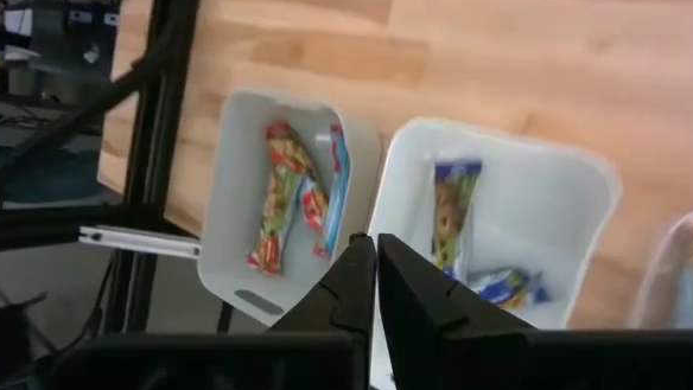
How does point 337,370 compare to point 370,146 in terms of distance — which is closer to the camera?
point 337,370

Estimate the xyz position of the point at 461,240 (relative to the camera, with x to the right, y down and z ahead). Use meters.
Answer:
(0.090, 0.035, 0.306)

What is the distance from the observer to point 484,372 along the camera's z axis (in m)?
0.04

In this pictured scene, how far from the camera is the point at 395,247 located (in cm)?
9.4

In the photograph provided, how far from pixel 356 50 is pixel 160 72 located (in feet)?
0.88

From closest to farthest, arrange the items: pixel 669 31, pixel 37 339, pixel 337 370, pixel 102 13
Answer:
1. pixel 337 370
2. pixel 669 31
3. pixel 102 13
4. pixel 37 339

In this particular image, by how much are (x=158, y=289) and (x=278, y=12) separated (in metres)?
0.42

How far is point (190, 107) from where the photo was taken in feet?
1.68

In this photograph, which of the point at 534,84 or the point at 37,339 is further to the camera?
the point at 37,339

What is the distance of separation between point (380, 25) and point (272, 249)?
0.805ft

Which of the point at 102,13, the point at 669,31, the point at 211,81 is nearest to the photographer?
the point at 669,31

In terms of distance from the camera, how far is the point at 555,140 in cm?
29.0

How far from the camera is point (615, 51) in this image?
268 mm

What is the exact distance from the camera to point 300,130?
15.92 inches

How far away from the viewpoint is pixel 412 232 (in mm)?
325

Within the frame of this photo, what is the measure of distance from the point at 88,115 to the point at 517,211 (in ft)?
1.49

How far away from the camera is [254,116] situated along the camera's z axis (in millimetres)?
374

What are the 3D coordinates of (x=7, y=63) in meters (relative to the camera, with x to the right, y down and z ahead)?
(-2.078, -0.807, 2.326)

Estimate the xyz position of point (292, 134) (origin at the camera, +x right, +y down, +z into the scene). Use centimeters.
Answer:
(-5.5, -6.2, 39.4)

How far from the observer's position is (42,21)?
78.38 inches

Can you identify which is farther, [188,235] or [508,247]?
[188,235]

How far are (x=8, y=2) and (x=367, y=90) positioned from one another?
2905 mm

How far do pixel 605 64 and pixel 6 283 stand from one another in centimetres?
397.7
